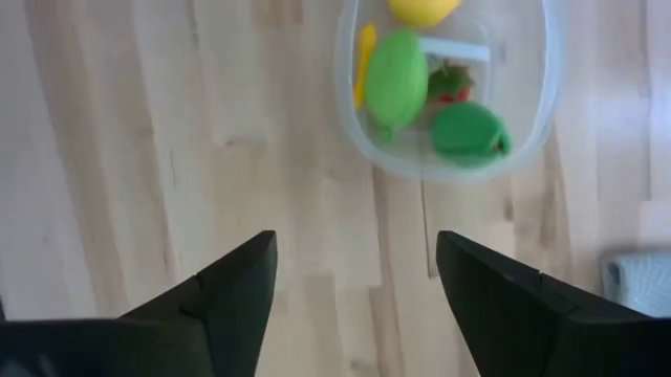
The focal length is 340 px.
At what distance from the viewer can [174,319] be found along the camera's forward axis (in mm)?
56

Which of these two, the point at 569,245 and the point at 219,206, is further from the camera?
the point at 569,245

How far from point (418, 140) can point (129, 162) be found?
0.244 meters

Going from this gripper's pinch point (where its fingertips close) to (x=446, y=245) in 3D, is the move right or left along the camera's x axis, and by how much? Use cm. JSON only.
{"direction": "right", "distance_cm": 2.3}

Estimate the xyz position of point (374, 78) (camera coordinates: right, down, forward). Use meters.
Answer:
(0.030, -0.079, 0.246)

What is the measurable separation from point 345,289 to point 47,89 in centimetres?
29.4

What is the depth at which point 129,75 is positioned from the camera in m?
0.270

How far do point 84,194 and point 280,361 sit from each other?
223 millimetres

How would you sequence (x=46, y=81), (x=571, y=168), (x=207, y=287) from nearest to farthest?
1. (x=207, y=287)
2. (x=46, y=81)
3. (x=571, y=168)

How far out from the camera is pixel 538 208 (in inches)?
12.63

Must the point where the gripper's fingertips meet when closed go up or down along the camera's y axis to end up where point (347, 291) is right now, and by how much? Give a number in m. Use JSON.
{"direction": "down", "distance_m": 0.076}

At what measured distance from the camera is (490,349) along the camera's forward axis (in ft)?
0.261

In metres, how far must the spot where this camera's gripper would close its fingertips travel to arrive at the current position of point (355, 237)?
0.198

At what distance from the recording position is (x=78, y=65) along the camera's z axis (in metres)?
0.265

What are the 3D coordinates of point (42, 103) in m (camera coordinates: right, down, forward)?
(-0.229, -0.067, 0.266)

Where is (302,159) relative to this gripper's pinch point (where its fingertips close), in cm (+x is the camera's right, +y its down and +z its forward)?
(-3.7, -4.3, 18.4)

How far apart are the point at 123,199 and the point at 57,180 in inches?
2.06

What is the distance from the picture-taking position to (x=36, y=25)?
25.9 cm

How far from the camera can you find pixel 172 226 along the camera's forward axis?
28.8cm

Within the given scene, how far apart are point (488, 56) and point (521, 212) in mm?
146

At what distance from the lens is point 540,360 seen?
0.209 feet

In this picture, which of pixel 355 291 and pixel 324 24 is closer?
pixel 324 24

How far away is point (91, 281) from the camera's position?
28.6cm

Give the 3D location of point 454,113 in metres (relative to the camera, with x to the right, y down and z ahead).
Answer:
(0.086, -0.053, 0.242)

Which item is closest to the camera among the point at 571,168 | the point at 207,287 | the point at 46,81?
the point at 207,287

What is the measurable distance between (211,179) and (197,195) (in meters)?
0.018
